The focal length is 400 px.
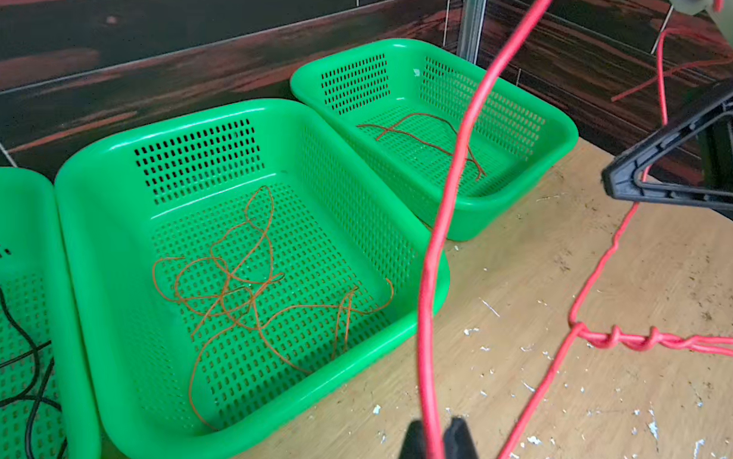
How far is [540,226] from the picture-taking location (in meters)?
0.516

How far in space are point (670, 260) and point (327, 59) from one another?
0.556 meters

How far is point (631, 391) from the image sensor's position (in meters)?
0.367

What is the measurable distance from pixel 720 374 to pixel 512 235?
261mm

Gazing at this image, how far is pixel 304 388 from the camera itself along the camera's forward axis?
0.948 ft

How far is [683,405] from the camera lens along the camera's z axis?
1.160 feet

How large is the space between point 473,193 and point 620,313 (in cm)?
23.5

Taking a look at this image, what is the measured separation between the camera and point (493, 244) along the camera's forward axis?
499 millimetres

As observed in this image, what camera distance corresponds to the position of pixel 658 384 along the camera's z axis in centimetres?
36.9

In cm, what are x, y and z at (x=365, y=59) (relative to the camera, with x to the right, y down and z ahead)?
(0.5, -26.1, 66.0)

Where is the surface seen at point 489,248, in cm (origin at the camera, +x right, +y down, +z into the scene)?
(16.0, 2.3, 49.4)

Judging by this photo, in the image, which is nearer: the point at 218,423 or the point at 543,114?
the point at 218,423

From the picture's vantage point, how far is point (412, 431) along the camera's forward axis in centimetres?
8.8

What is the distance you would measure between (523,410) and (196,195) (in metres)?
0.450

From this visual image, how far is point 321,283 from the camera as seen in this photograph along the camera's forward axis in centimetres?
46.1

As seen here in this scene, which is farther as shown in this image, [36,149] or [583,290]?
[36,149]

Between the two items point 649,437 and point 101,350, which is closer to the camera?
point 101,350
